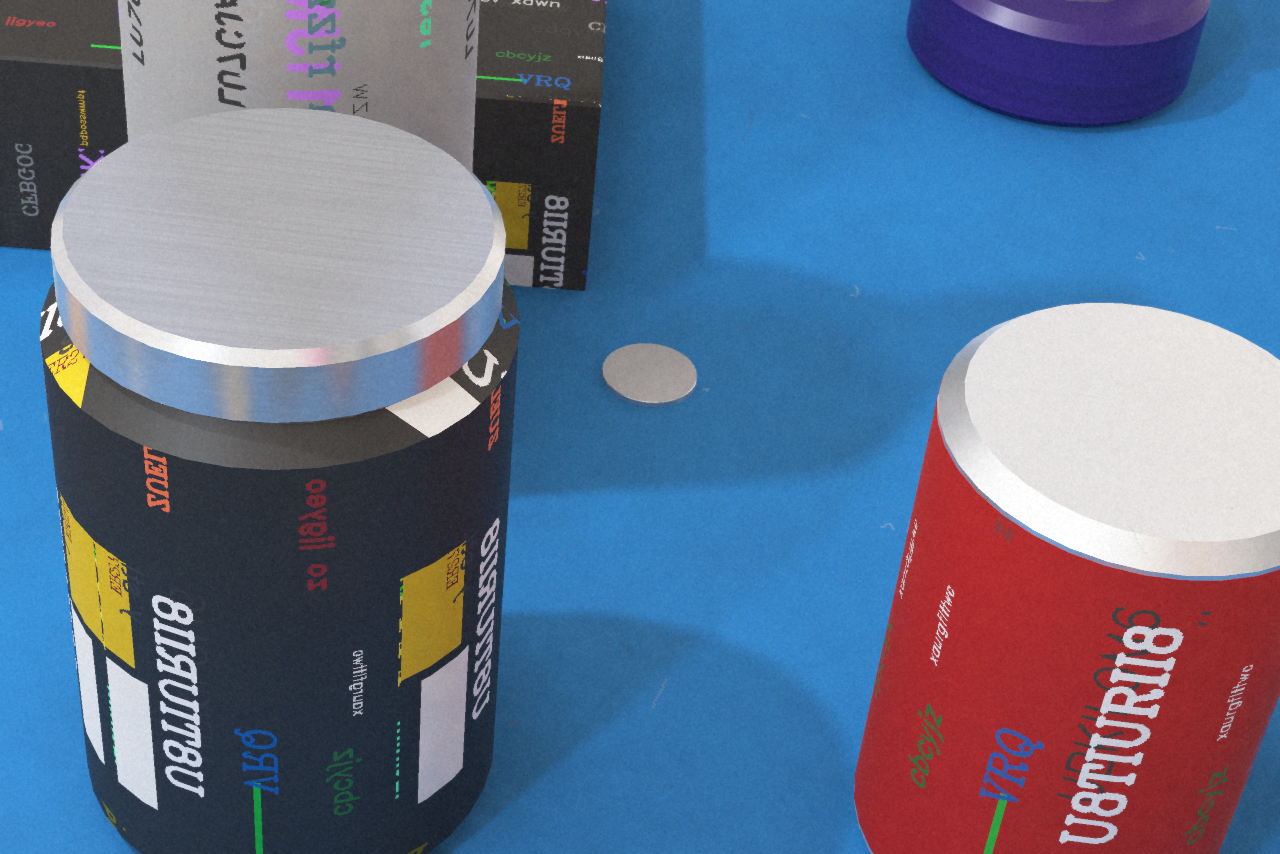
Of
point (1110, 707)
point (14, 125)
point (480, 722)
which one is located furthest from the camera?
point (14, 125)

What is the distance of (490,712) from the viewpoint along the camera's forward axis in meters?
0.430

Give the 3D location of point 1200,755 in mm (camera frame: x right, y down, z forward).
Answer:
(100, 58, 389)

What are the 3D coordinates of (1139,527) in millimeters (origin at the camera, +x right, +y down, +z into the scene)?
(82, 17, 360)

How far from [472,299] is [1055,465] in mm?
102

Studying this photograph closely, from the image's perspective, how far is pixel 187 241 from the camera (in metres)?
0.360

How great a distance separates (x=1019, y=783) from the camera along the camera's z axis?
1.297 feet

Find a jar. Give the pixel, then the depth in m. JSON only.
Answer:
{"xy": [283, 481], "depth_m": 0.350}

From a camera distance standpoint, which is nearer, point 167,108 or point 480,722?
point 480,722

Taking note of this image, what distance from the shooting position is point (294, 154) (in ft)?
1.255

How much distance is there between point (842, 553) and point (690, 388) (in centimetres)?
6.6

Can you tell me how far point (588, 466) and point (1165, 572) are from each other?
0.652 ft

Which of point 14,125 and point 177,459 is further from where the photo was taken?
point 14,125

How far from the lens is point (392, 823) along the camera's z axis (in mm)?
413

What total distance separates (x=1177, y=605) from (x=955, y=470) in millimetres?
44

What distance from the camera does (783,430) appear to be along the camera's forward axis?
21.53 inches

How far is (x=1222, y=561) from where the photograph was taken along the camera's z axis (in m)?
0.359

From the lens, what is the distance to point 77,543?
15.00 inches
